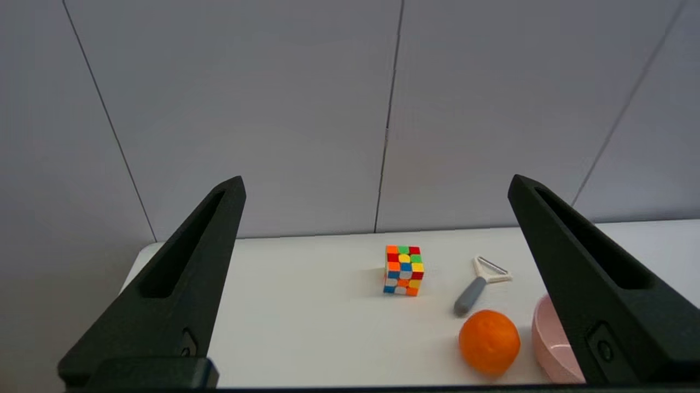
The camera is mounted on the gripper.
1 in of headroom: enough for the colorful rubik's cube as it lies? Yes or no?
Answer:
No.
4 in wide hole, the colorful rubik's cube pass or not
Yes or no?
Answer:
Yes.
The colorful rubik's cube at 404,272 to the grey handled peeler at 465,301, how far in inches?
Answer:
4.2 in.
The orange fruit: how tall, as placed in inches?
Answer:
3.0 in.
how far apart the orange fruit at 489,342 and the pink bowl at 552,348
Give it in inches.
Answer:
4.8 in.
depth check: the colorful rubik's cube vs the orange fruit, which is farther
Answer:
The colorful rubik's cube.
